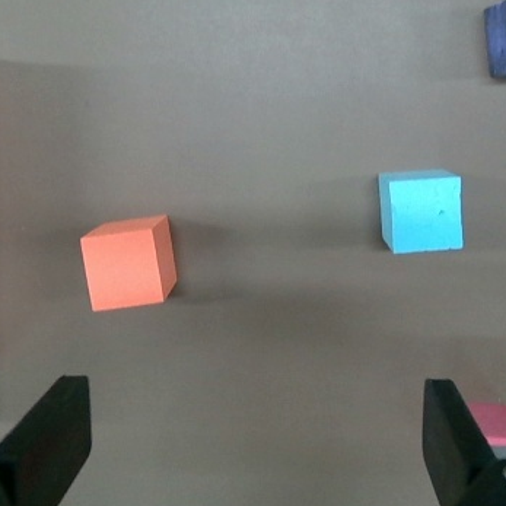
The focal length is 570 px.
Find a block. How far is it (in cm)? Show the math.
Position in the image: (126, 253)
Edges: (84, 269), (172, 257)
Apparent span = √((172 − 84)² + (269 − 257)²) = 89 px
True span ≈ 7.4 cm
Distance from the camera = focal length × true span ÷ apparent span = 570 × 7.4 ÷ 89 = 47.4 cm
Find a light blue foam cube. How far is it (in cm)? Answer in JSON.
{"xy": [422, 201], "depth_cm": 45.5}
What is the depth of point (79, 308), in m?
0.525
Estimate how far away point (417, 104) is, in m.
0.507
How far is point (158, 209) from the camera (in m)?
0.515
